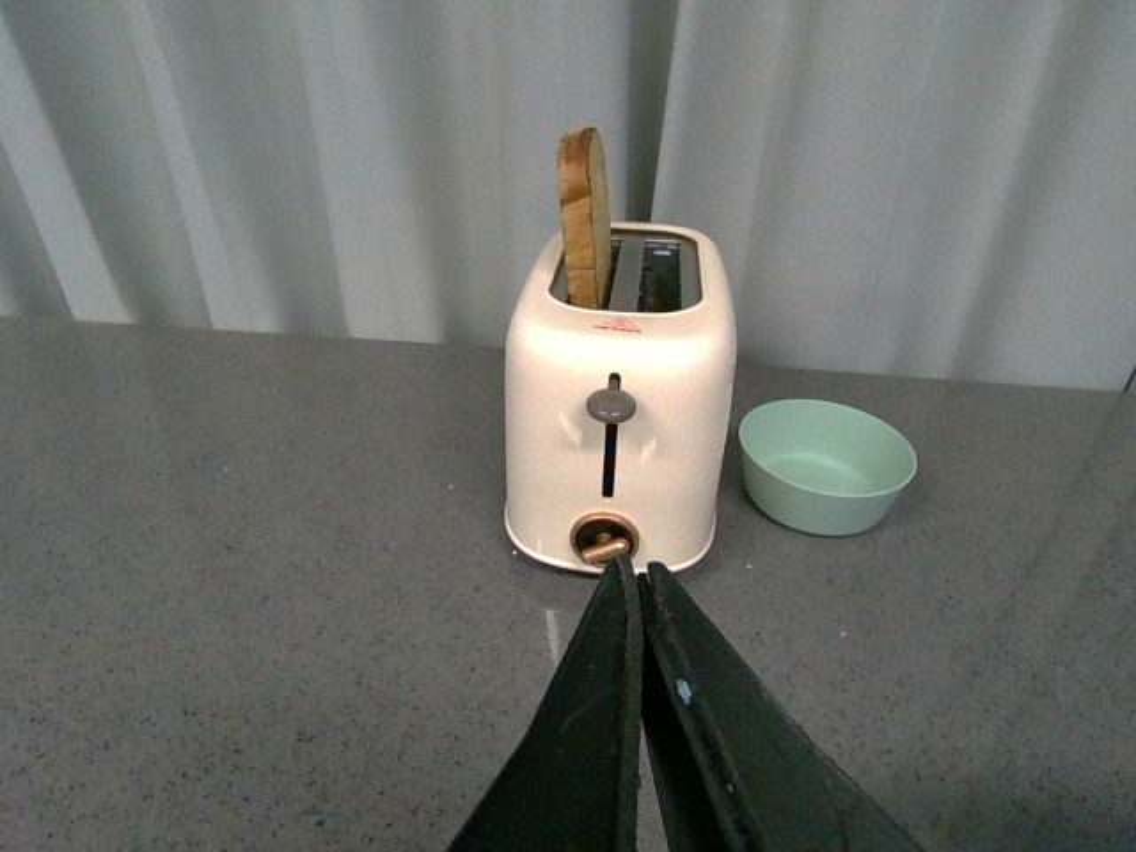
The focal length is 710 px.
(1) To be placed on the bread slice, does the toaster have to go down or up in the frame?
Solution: Up
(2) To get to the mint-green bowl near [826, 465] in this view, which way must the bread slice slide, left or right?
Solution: Right
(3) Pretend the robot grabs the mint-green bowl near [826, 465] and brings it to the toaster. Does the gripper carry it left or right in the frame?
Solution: Left
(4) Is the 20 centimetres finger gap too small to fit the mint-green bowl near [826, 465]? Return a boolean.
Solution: False
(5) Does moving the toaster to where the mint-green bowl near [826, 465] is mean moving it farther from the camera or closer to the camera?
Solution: Farther
